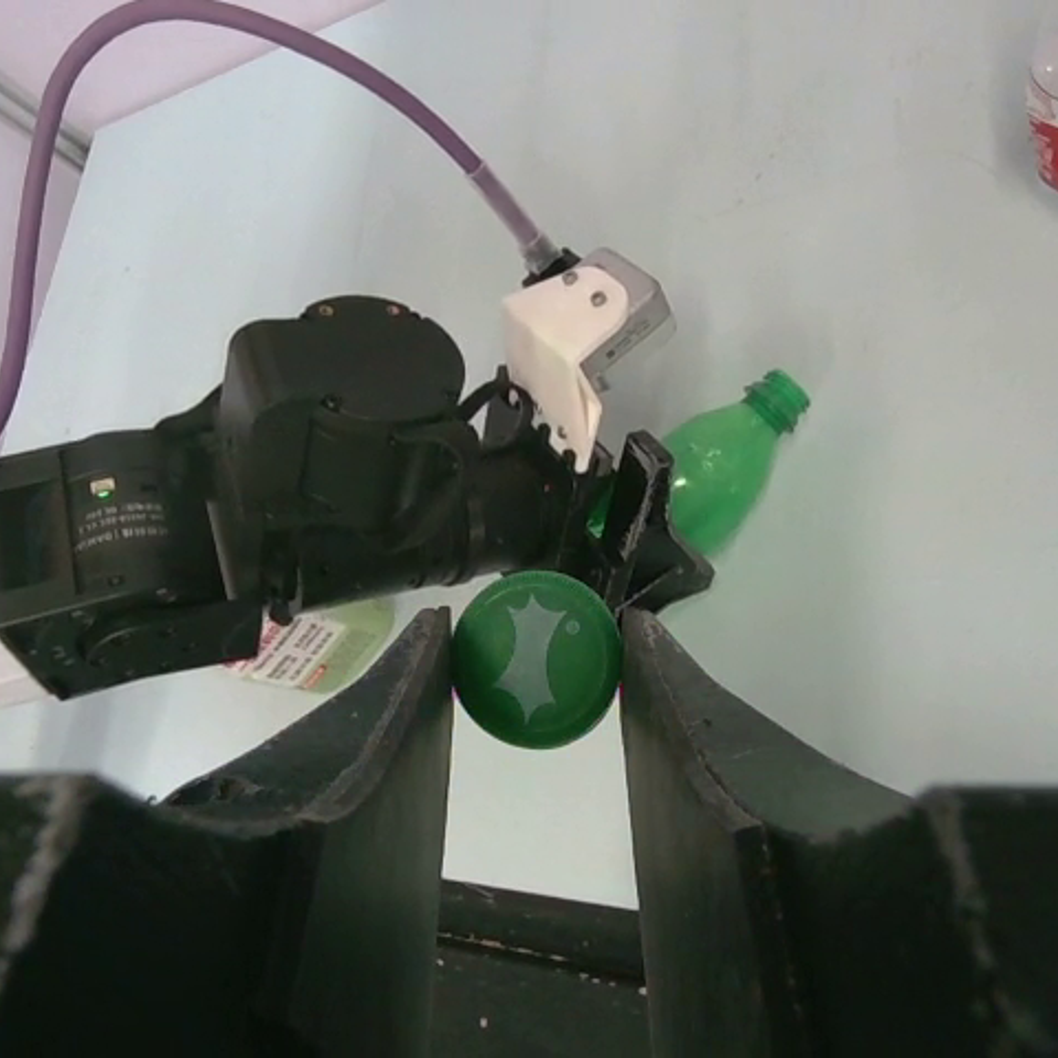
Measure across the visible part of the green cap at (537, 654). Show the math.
True span ≈ 2.9 cm
Opposite edges: (537, 571), (537, 748)
Span in the image = 748 - 571 = 177 px
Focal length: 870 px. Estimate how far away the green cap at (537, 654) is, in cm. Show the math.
Depth = focal length × true span / span in the image = 870 × 2.9 / 177 = 14.3 cm
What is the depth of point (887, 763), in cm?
38.6
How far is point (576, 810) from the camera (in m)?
0.452
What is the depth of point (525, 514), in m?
0.343
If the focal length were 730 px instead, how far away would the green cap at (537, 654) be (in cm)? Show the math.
Depth = focal length × true span / span in the image = 730 × 2.9 / 177 = 12.0 cm
